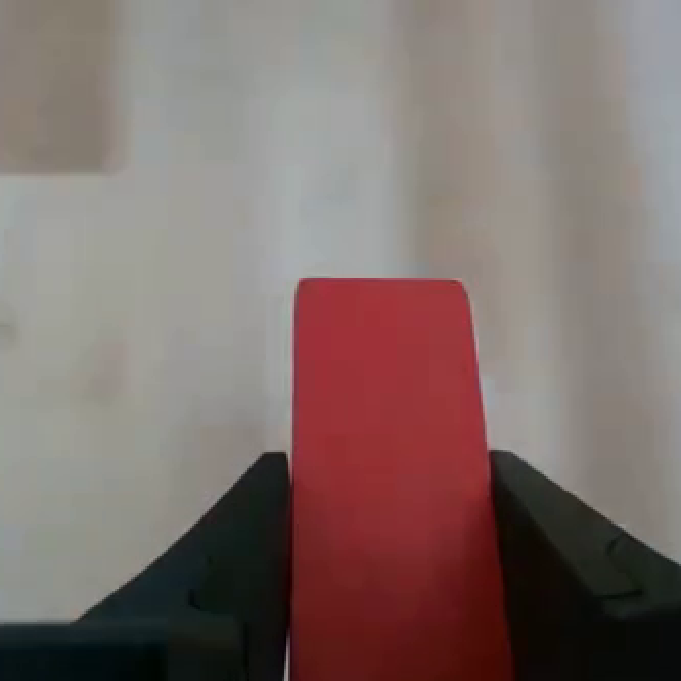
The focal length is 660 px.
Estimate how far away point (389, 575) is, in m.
0.09
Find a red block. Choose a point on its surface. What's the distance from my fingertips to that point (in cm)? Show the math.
Where the fingertips would meet: at (372, 488), depth ≈ 10.9 cm
Red block: at (395, 600), depth ≈ 8.5 cm
Ahead = object depth - fingertip depth = 8.5 - 10.9 = -2.4 cm
Right of the fingertips ≈ 0.1 cm
Down from the fingertips ≈ 1.0 cm
Straight-line distance = √(ahead² + right² + down²) = √((-2.4)² + 0.1² + 1.0²) = 2.6 cm
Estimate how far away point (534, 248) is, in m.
0.20
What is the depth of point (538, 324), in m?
0.20
